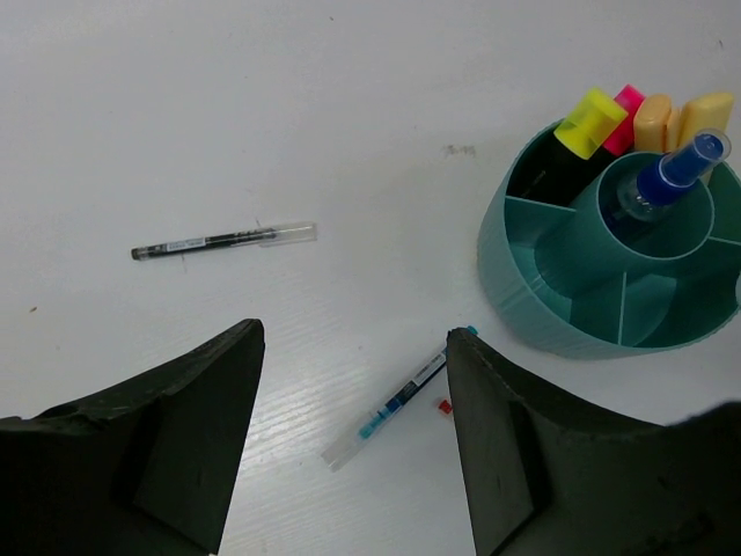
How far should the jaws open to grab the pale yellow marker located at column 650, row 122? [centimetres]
~1.5 centimetres.

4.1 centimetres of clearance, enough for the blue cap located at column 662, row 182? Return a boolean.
True

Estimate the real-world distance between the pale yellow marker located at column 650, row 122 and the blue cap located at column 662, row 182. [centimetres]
~3.8 centimetres.

